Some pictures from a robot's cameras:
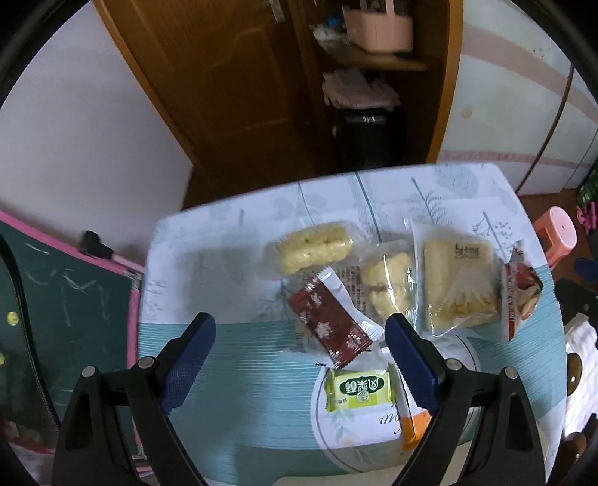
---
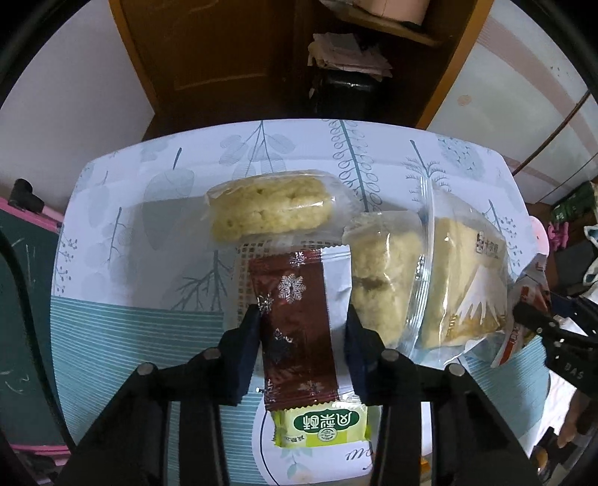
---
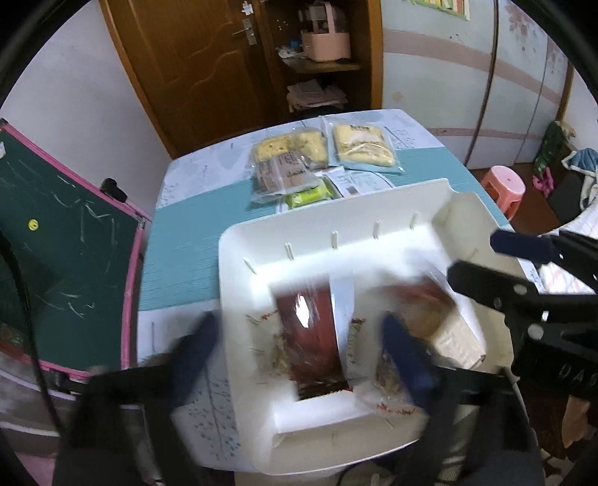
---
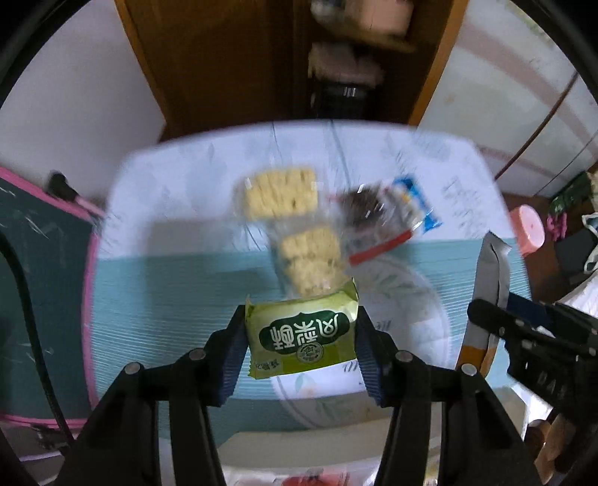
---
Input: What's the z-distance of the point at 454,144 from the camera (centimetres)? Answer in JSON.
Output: {"result_cm": 30.8}
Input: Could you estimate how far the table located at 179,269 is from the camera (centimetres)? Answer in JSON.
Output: {"result_cm": 23.6}
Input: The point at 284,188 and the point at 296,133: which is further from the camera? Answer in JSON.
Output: {"result": "point at 296,133"}
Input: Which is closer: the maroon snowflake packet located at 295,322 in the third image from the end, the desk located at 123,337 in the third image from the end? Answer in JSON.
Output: {"result": "maroon snowflake packet"}
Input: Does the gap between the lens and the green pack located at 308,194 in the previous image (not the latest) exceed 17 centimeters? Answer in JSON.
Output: {"result": true}
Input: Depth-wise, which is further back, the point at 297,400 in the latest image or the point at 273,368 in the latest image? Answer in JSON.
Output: {"result": "point at 297,400 in the latest image"}
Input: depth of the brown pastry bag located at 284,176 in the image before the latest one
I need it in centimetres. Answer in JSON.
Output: {"result_cm": 32.9}
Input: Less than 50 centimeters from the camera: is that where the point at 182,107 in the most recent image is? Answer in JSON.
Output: {"result": false}
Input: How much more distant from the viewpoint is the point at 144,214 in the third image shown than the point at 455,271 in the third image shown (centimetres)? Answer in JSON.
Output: {"result_cm": 51.2}
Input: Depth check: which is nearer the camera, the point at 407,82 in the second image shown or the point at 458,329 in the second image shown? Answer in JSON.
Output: {"result": "point at 458,329 in the second image shown"}
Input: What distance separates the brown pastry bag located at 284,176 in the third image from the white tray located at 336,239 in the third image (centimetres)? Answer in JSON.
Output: {"result_cm": 12.5}
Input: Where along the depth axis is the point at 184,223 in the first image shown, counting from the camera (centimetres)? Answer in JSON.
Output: {"result_cm": 35.5}
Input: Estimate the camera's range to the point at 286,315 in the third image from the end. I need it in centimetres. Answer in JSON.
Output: {"result_cm": 10.5}
